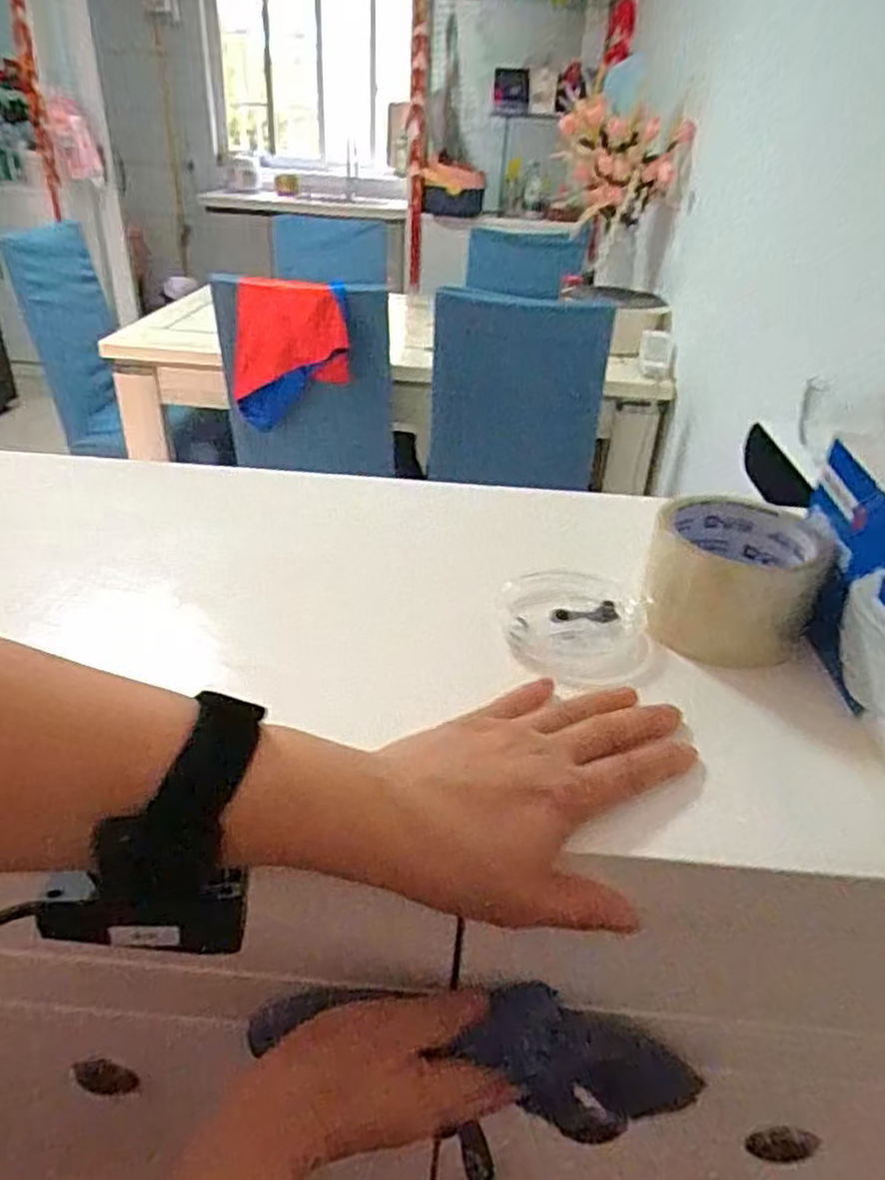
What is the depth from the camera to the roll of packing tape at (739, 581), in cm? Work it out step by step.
Edge pixels: (644, 569), (830, 569)
Real size across the view: about 10.4 cm
Size in pixels = 830 - 644 = 186 px
Focal length: about 740 px
Depth = focal length * real size / size in pixels = 740 * 10.4 / 186 = 41.4 cm
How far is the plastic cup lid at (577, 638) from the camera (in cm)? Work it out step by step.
Edge pixels: (502, 631), (647, 631)
Real size across the view: about 8.0 cm
Size in pixels = 647 - 502 = 145 px
Depth = focal length * real size / size in pixels = 740 * 8.0 / 145 = 40.8 cm
